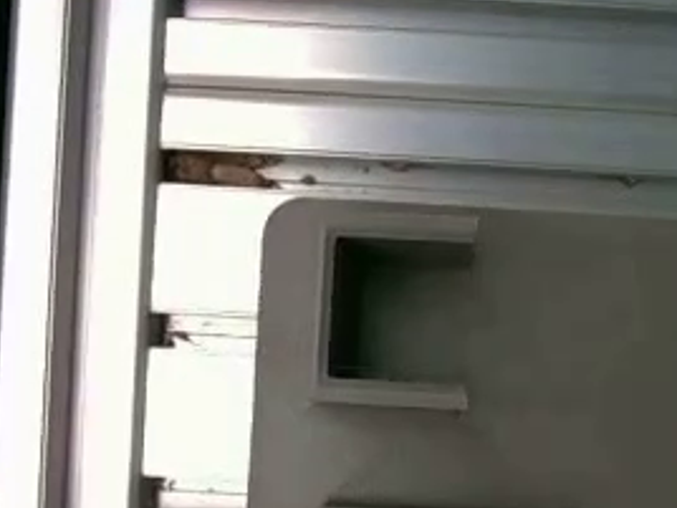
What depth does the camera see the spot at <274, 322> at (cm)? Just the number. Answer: 23.9
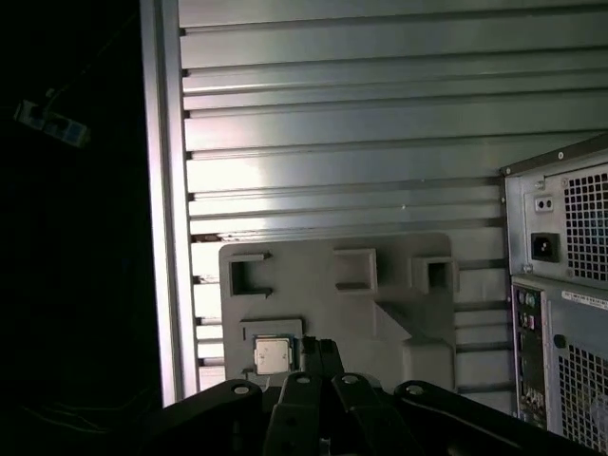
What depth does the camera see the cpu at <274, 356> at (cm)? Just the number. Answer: 34.1
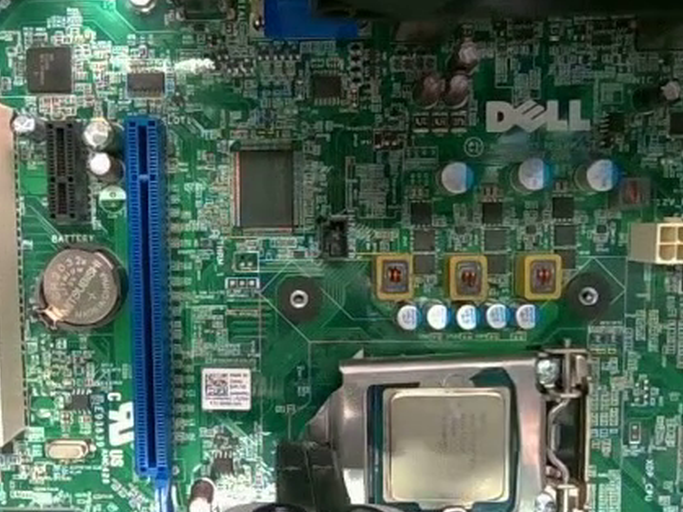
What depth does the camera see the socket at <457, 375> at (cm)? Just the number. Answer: 16.9
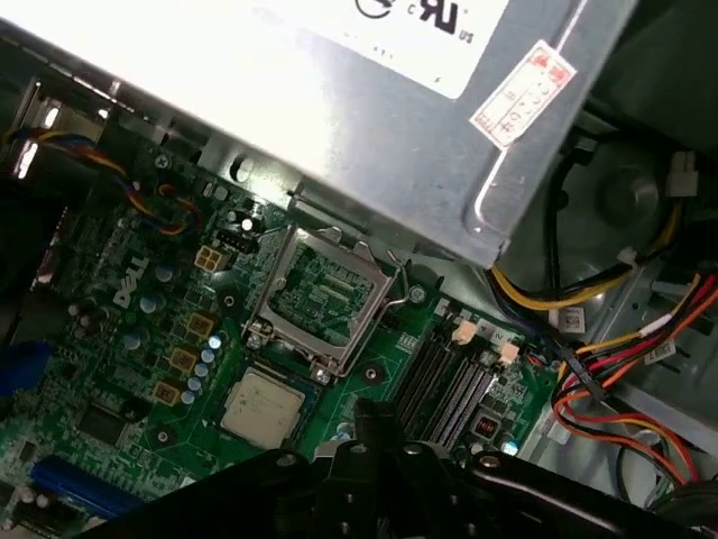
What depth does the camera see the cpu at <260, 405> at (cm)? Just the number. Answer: 20.7
